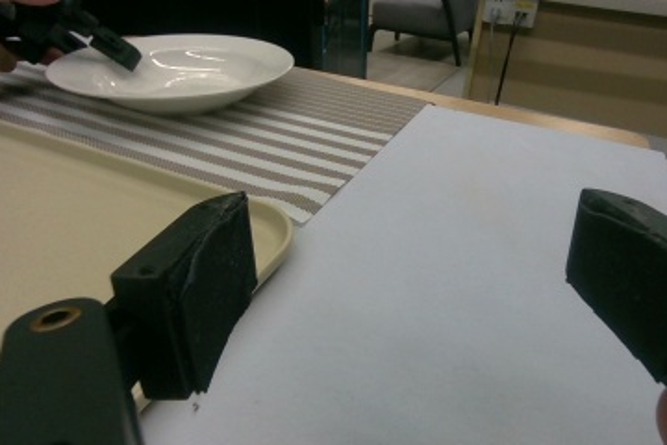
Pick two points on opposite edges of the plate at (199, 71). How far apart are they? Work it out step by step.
True size ≈ 19.6 cm
Opposite edges: (47, 75), (282, 75)
Size in the image = 282 - 47 = 235 px
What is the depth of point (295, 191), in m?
0.275
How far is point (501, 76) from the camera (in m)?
1.417
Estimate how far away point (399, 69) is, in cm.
296.0
